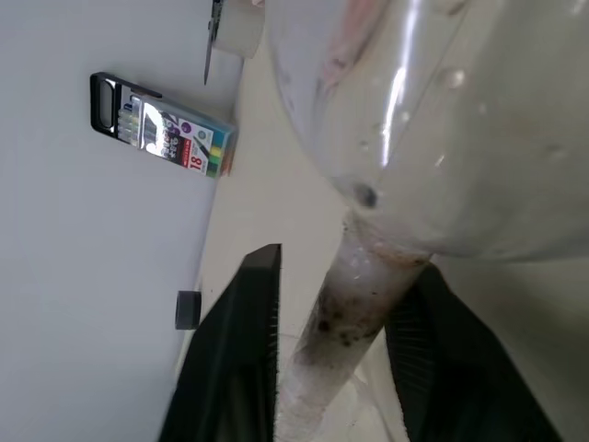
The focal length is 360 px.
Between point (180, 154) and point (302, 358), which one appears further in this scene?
point (180, 154)

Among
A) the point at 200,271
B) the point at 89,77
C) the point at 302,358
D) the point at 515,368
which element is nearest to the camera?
the point at 515,368

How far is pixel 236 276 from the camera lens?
73 millimetres

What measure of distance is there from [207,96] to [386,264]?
0.54m

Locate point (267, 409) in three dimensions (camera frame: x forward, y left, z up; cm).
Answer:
(6.3, 0.4, -3.3)

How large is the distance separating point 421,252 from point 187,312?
23.59 inches

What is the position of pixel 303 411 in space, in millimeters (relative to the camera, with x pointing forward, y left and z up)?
(109, -4, -57)

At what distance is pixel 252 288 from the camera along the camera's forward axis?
0.227 ft

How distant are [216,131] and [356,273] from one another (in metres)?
0.44

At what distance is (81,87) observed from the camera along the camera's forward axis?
0.51 m

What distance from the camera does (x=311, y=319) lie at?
3.34 inches

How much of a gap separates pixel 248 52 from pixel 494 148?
1.398ft

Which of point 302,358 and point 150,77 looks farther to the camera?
point 150,77

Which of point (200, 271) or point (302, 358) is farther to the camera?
point (200, 271)

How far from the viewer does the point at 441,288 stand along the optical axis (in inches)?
2.70

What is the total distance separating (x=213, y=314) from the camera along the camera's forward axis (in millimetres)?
67

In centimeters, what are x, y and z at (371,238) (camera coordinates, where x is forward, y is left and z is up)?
(6.8, -1.5, -0.3)

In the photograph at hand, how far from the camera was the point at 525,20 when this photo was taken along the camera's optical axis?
70mm

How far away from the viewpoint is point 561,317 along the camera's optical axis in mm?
75

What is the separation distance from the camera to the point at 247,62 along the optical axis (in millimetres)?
495

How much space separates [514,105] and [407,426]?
0.07 meters

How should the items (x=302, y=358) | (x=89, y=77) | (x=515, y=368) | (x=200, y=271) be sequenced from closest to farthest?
(x=515, y=368) < (x=302, y=358) < (x=89, y=77) < (x=200, y=271)
